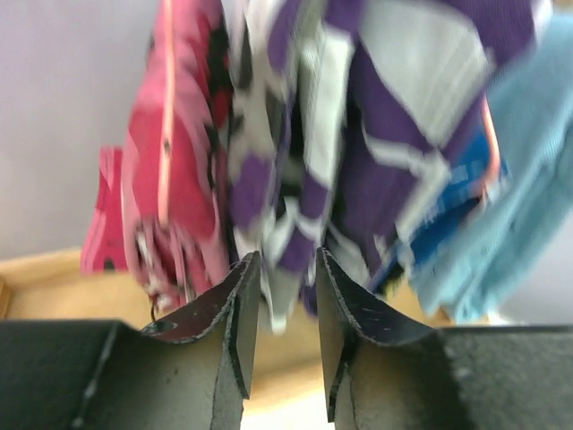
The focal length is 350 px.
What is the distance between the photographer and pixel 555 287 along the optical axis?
0.470 meters

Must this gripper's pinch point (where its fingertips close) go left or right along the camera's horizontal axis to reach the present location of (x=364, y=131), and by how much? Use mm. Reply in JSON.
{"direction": "right", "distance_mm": 33}

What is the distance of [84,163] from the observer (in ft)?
1.489

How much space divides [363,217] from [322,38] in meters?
0.091

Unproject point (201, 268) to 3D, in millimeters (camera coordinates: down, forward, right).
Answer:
(29, 196, -50)

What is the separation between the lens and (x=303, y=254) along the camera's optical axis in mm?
177

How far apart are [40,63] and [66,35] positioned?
40 mm

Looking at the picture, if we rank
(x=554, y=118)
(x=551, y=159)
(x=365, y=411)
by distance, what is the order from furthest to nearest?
(x=551, y=159), (x=554, y=118), (x=365, y=411)

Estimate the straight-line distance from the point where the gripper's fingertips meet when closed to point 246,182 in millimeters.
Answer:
44

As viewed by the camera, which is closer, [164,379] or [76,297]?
[164,379]

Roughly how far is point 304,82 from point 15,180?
1.381 feet

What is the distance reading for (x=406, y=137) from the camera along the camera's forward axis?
0.144m

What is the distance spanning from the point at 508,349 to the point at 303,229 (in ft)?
0.444

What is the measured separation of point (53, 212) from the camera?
0.452 metres

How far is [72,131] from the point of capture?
1.382 ft

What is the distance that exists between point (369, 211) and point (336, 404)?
103 mm

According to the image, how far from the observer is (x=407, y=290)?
0.485 m

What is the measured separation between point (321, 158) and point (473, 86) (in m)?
0.060

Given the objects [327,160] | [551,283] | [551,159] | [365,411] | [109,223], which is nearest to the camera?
[365,411]

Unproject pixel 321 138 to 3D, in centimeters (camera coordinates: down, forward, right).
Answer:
(-3.0, 13.7, 1.2)

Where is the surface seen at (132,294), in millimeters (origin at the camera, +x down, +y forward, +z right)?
(101, 453, -207)

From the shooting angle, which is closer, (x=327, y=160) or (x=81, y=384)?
(x=81, y=384)

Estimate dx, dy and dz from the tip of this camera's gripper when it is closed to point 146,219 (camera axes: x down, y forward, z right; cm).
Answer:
(-1.7, 3.0, -7.3)

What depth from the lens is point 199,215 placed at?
177mm

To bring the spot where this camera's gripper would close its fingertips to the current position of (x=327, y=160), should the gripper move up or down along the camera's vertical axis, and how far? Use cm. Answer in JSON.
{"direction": "up", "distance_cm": 4.1}

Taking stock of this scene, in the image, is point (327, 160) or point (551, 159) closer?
point (327, 160)

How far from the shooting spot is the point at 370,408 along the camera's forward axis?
62 millimetres
